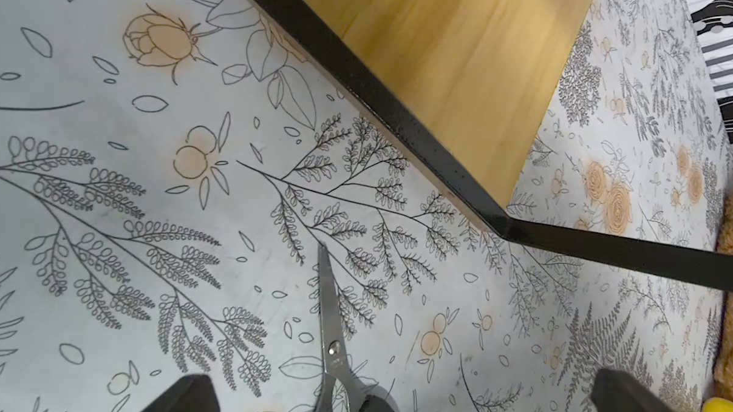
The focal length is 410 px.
depth of the black scissors
Tell me briefly.
Its depth is about 18.2 cm.
State the lateral offset of the black scissors with respect to the gripper tips. Tell me briefly.
Something like 1.1 cm left.
Robot, how far up or down in your own frame do you need to shift to line up with the black scissors? Tell me briefly.
Offset is 8.8 cm down.
